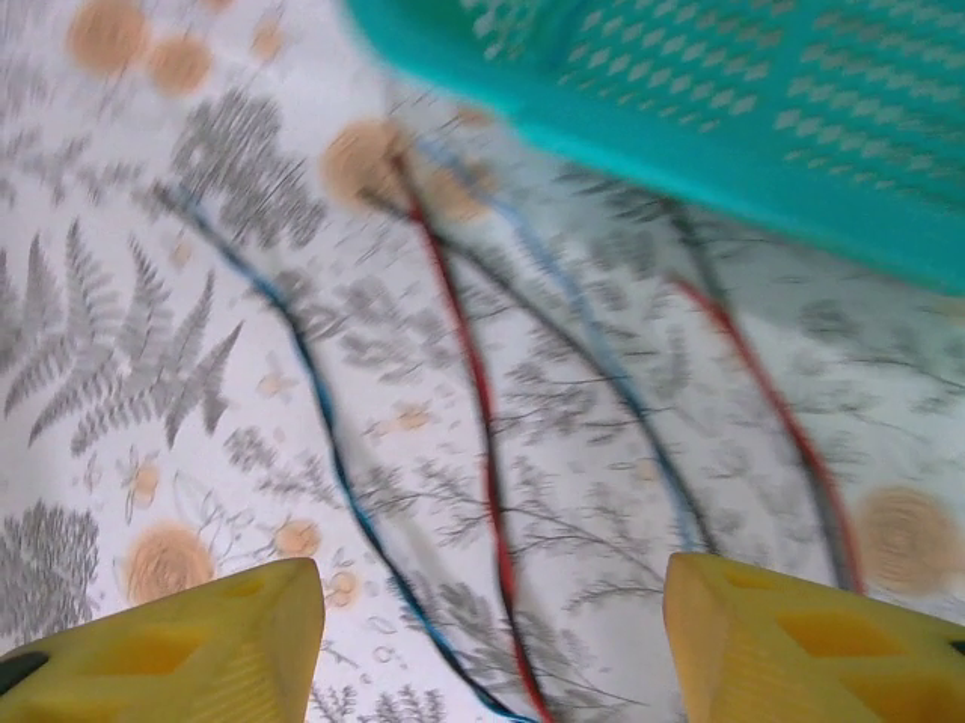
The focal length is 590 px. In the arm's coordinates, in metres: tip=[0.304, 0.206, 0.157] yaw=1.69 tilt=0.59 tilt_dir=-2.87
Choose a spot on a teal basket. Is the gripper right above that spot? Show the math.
Teal basket: pixel (805, 119)
Going straight down, the gripper lands at: (527, 500)
Gap right in the image: about 0.118 m
Gap up in the image: about 0.149 m
Image right, in the arm's axes = (cos(yaw), sin(yaw)) = (cos(1.69), sin(1.69)) = (-0.119, 0.993)
Image up, in the arm's axes = (-sin(yaw), cos(yaw)) = (-0.993, -0.119)
Move = gap right * image right + gap up * image up = 0.118 * (-0.119, 0.993) + 0.149 * (-0.993, -0.119) = (-0.162, 0.099) m
New position = tip + move = (0.304, 0.206) + (-0.162, 0.099) = (0.142, 0.305) m
Length of the move = sqrt((-0.162)^2 + 0.099^2) = 0.190 m
Lined up (within 0.02 m)? 0.190 >= 0.02, so no
